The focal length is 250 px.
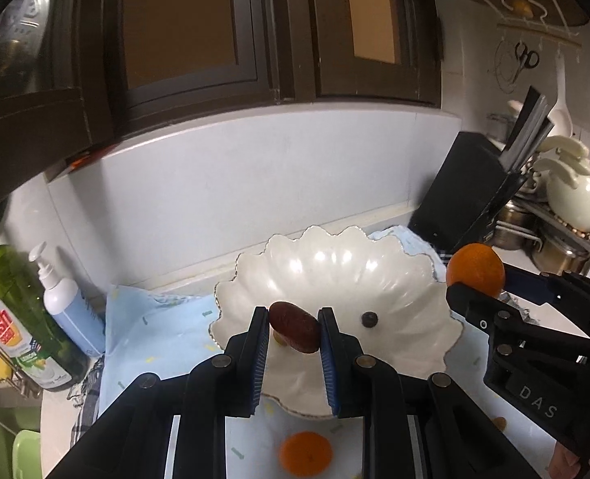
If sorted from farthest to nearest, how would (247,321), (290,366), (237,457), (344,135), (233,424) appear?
(344,135) → (247,321) → (290,366) → (233,424) → (237,457)

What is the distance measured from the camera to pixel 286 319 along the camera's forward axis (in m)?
0.115

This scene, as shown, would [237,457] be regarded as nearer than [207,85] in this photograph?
Yes

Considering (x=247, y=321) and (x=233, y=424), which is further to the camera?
(x=247, y=321)

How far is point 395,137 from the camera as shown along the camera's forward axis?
393 millimetres

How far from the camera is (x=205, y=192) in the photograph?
305 millimetres

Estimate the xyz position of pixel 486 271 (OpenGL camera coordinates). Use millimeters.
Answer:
(118, -18, -121)

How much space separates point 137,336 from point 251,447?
227 mm

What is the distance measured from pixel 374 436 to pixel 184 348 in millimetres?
306

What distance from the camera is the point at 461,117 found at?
448 millimetres

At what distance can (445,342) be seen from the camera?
0.211 metres

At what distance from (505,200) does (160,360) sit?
0.544 m

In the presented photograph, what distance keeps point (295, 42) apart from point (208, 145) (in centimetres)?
22.5

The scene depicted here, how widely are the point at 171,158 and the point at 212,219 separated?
101mm

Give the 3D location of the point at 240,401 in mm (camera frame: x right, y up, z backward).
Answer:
(-16, -48, -62)

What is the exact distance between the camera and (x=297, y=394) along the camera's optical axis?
0.212 metres

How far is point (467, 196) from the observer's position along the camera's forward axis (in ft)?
1.076

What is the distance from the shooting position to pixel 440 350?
0.205 metres

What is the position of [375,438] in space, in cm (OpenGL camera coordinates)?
(1.9, -4.5, -4.2)

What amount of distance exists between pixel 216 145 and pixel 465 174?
1.197ft

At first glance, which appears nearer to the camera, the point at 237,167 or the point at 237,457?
the point at 237,457

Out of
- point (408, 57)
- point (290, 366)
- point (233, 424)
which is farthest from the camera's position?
point (408, 57)

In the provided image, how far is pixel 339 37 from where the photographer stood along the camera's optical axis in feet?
1.056
